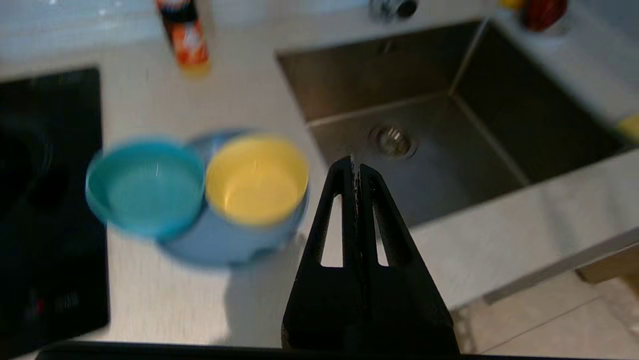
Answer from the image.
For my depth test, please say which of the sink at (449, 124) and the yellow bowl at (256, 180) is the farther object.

The sink

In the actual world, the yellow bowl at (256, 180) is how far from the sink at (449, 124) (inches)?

22.9 inches

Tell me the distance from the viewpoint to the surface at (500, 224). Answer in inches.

16.6 inches

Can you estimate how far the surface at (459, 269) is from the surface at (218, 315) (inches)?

11.0 inches

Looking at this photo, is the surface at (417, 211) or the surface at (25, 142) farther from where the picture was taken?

The surface at (417, 211)

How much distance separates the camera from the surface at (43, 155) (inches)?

16.9 inches

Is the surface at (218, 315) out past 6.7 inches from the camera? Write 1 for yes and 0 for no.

1

